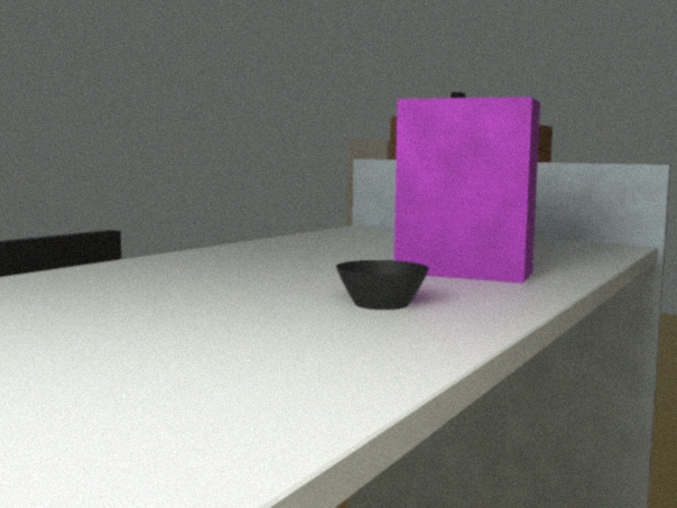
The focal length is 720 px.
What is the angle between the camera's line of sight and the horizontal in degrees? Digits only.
8
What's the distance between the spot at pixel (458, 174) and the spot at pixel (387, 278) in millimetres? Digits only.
284
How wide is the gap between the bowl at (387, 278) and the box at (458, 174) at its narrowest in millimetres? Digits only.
162
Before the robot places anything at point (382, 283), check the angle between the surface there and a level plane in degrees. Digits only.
65
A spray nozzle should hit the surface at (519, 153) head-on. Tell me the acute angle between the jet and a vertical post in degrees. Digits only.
90
